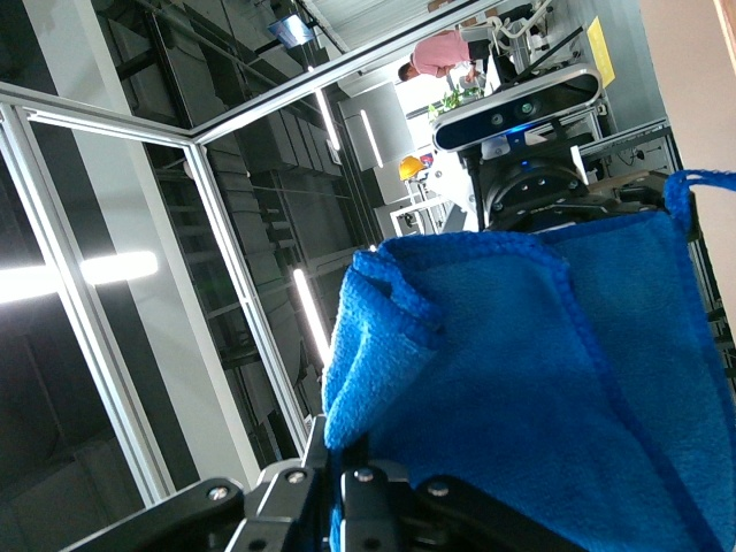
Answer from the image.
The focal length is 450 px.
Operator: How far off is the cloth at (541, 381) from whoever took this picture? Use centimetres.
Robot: 16.0
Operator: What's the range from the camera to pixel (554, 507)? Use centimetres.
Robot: 14.2
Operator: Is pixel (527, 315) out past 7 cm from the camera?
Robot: Yes
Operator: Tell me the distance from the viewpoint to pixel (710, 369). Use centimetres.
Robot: 16.6
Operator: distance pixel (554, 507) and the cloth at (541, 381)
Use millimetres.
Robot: 41
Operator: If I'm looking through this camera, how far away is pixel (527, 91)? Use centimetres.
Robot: 23.2
